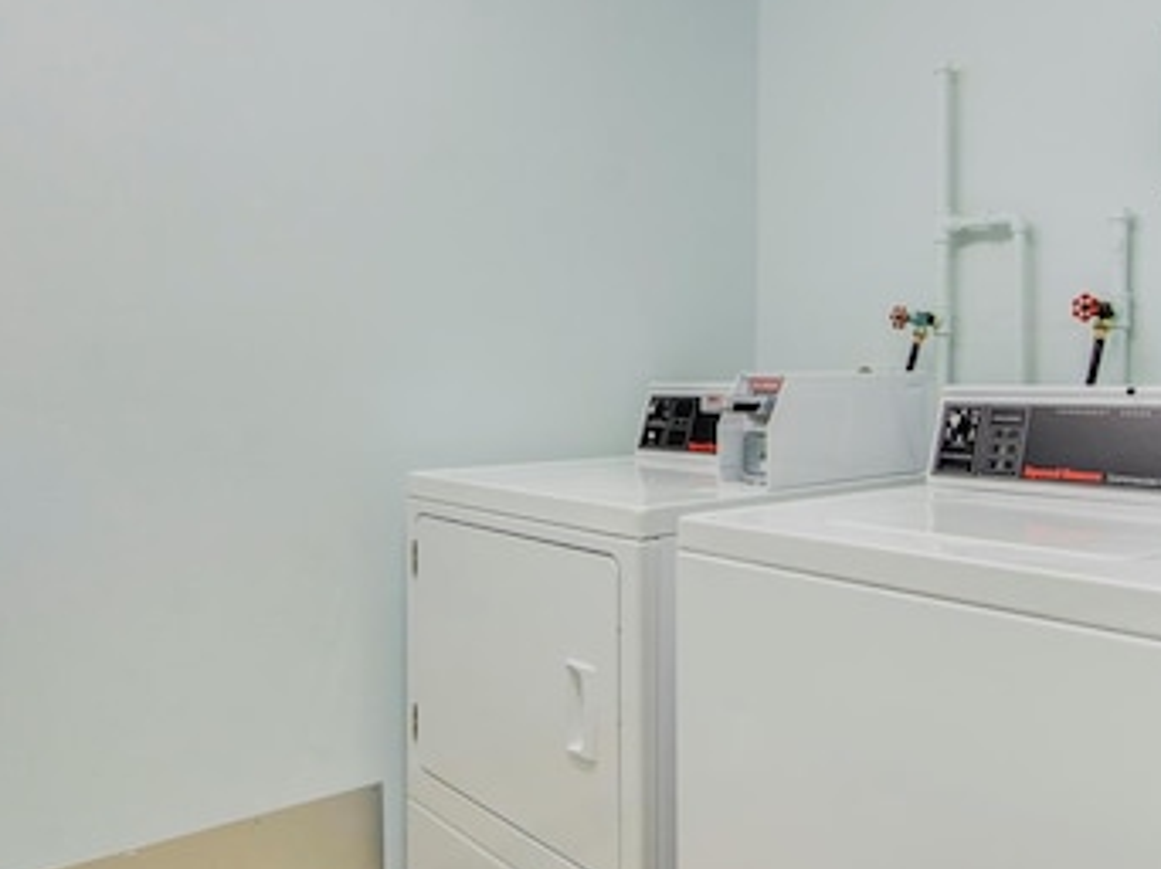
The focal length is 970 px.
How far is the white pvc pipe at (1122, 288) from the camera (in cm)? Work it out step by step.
Edges: (1125, 210), (1121, 386)
Actual size ≈ 37.6 cm
Size in pixels = √((1125 − 1121)² + (386 − 210)²) = 176 px
Distance = focal length × actual size / size in pixels = 970 × 37.6 / 176 = 207.2 cm
